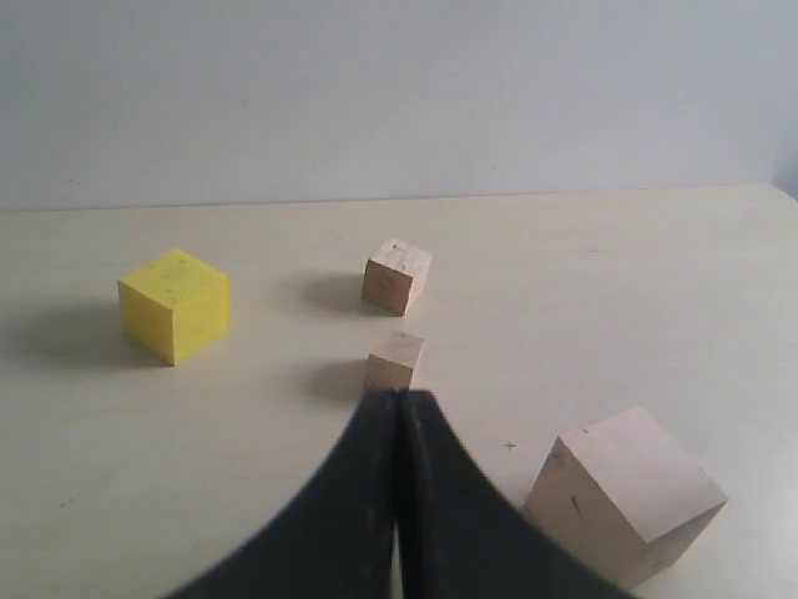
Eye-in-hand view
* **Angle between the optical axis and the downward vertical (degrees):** 51
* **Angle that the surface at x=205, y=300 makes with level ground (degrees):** 88
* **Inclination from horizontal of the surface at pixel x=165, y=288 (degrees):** 0
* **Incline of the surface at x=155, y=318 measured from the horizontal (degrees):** 89
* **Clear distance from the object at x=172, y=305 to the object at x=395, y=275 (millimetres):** 134
